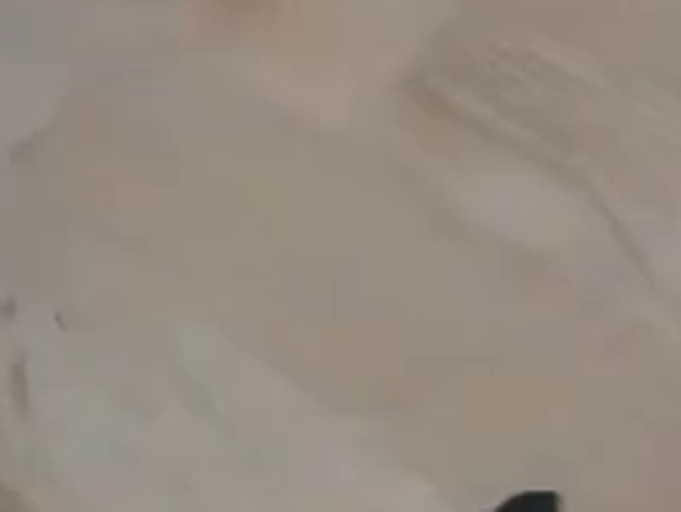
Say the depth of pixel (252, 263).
approximately 24.3 cm
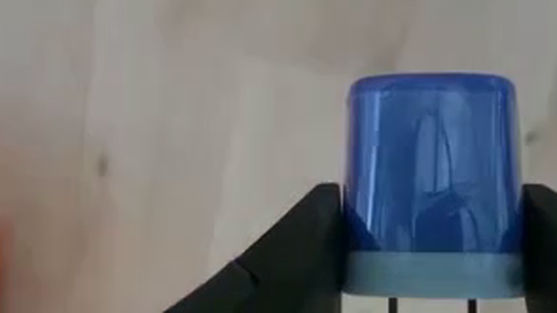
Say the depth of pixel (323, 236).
approximately 8.5 cm
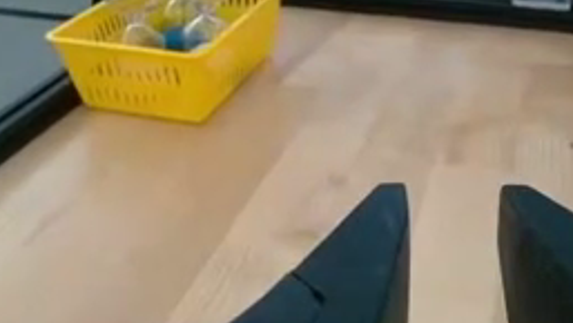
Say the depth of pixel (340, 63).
approximately 56.1 cm
